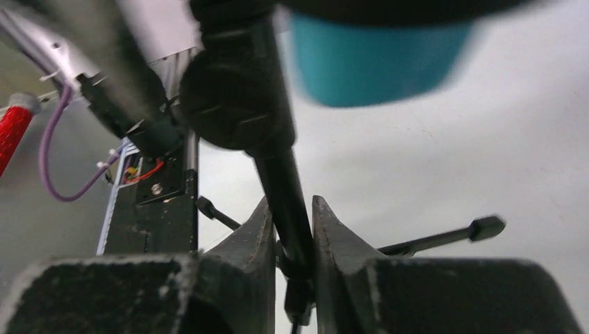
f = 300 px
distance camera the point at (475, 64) About 434 mm.
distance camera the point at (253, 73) About 67 mm.
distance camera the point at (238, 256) About 77 mm.
